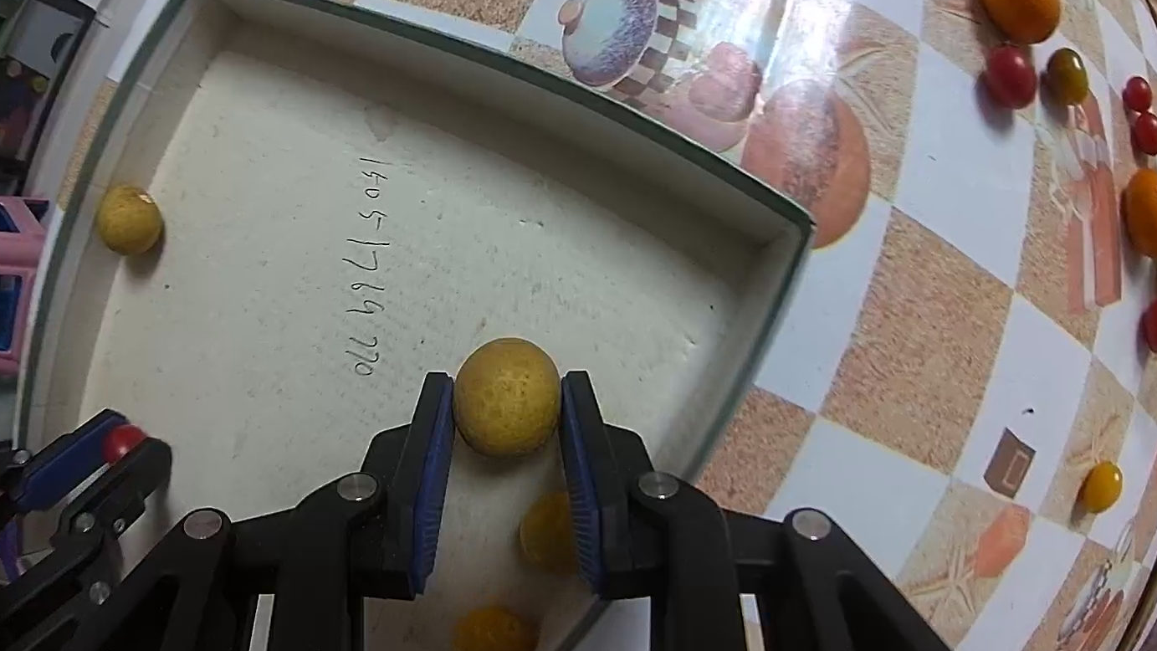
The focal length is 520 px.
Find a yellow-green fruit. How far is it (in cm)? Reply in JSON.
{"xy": [509, 389], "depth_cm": 10.9}
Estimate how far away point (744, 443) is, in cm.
12.4
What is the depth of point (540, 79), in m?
0.112
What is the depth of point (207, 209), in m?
0.159
